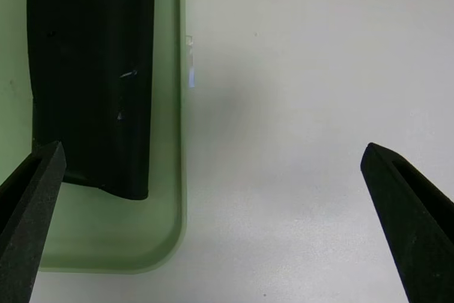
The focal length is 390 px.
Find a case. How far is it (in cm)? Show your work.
Pixel: (91, 75)
Edge pixels: (30, 74), (152, 77)
Size in the image = √((152 − 30)² + (77 − 74)²) = 122 px
Real size ≈ 6.4 cm
Distance from the camera = focal length × real size ÷ size in the image = 390 × 6.4 ÷ 122 = 20.5 cm
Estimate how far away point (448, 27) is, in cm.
21.5
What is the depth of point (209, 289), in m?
0.24
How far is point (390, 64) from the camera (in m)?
0.22
